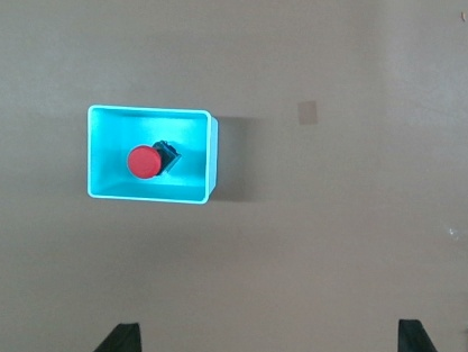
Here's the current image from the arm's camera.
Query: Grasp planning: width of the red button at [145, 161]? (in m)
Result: Approx. 0.038m
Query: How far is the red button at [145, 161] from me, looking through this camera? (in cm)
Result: Approx. 49.5cm
